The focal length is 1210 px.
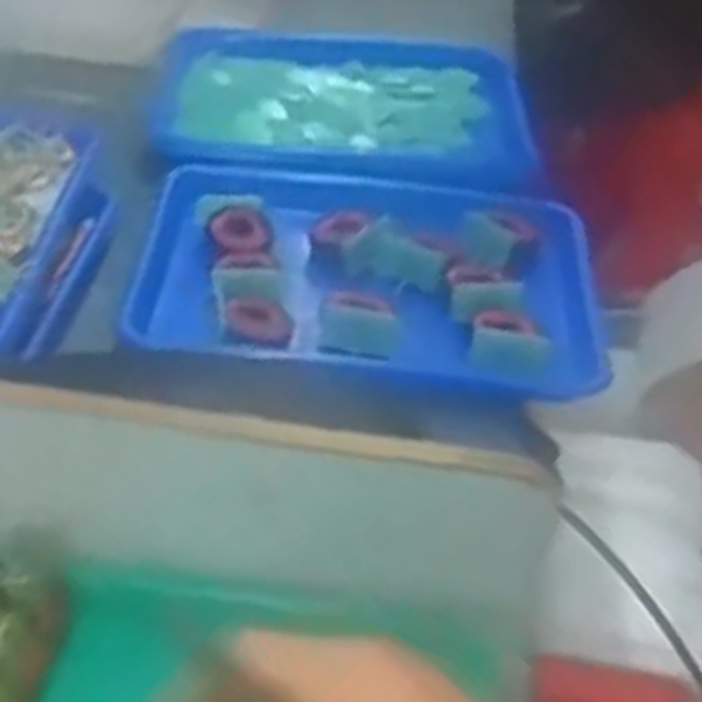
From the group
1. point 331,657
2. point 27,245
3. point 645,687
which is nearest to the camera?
point 331,657

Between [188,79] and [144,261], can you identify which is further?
[188,79]

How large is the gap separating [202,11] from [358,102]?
26.3 cm

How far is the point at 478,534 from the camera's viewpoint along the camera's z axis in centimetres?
92.1

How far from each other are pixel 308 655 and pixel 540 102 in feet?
6.734

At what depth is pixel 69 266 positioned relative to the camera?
0.861 metres

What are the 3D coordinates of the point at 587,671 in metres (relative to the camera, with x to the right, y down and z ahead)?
(0.179, 0.243, 0.912)

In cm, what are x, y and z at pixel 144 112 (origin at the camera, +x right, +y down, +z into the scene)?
(-18.7, -21.5, 109.9)

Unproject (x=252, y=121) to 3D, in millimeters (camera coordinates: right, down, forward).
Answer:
(-92, -214, 1140)

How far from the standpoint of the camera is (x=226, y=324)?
2.657 ft

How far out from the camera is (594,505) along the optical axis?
1.119m

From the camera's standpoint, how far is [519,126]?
1116 mm

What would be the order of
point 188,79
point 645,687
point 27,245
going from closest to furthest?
point 27,245 → point 645,687 → point 188,79

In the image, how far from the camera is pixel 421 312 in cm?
87.2

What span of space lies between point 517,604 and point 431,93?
503mm

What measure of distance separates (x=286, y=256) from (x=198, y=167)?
0.126 meters

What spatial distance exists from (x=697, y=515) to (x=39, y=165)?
681 mm

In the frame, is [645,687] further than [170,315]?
Yes

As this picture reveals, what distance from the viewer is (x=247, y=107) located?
45.14 inches

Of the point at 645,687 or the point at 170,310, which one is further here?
the point at 645,687

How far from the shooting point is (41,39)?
1386mm

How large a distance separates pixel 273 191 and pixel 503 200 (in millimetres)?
180

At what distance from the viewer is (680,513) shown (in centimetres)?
115.2
